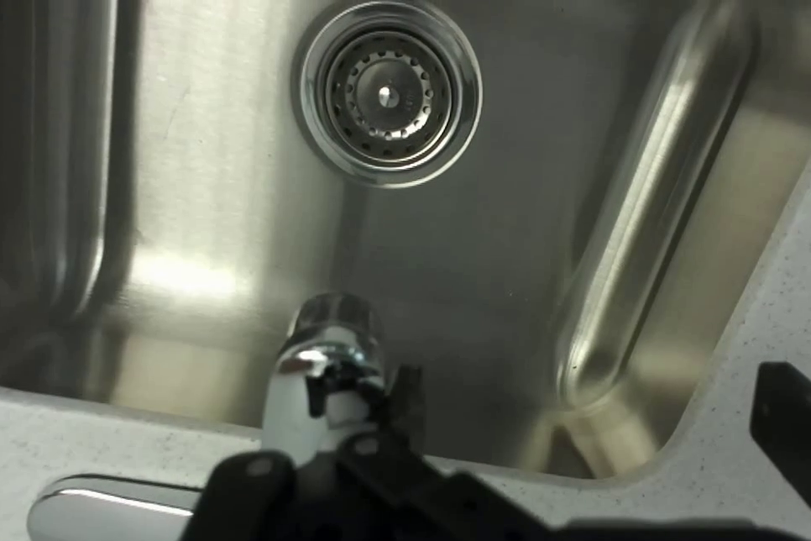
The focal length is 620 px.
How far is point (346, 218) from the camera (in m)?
0.424
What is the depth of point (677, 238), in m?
0.411
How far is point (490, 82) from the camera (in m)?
0.398
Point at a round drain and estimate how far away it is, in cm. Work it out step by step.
Location: (390, 89)
Edges: (300, 94), (480, 94)
Size in the image = 480 - 300 = 180 px
Physical size ≈ 11.5 cm
Distance from the camera = focal length * physical size / size in the image = 620 * 11.5 / 180 = 39.6 cm
